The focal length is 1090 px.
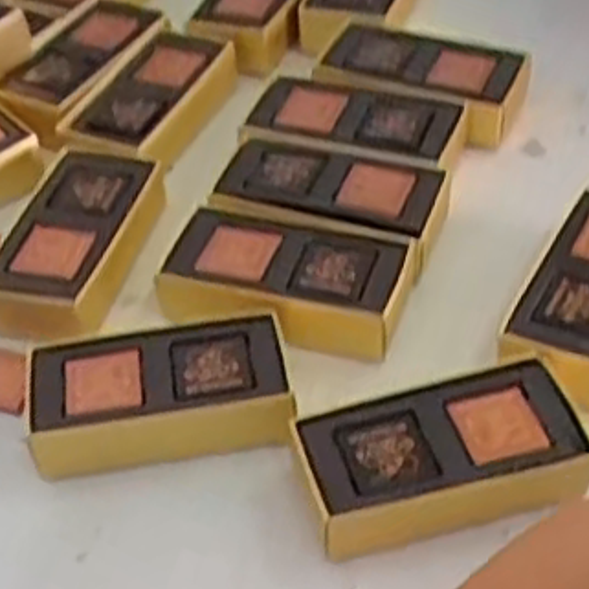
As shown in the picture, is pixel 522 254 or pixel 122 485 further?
pixel 522 254

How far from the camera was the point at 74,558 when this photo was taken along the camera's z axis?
44.2 cm

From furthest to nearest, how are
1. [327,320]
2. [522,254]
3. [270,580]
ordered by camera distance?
[522,254]
[327,320]
[270,580]

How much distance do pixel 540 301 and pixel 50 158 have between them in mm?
294

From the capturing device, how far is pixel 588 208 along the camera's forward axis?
21.34 inches

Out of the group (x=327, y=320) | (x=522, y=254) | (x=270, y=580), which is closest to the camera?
(x=270, y=580)

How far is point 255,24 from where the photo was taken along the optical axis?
703mm

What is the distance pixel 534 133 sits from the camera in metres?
0.633

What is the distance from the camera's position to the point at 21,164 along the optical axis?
611 millimetres

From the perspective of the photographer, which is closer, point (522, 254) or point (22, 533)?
point (22, 533)

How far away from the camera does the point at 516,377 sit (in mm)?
465

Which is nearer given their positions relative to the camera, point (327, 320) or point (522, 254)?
point (327, 320)

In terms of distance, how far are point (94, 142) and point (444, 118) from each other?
19.3 centimetres

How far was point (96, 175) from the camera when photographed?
1.928ft

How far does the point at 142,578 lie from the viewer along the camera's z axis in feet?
1.424

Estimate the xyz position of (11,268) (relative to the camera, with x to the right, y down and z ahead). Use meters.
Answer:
(-0.139, -0.012, 0.538)

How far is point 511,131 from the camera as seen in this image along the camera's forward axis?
2.057 feet

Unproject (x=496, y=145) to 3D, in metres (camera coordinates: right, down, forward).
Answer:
(0.114, -0.083, 0.628)

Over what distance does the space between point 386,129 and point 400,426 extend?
0.231 metres

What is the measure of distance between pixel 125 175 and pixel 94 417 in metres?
0.167

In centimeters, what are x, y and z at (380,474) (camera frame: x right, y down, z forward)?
(3.4, 7.2, 43.0)

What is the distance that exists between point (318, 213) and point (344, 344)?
0.234 feet

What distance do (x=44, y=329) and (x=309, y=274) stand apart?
0.132 meters
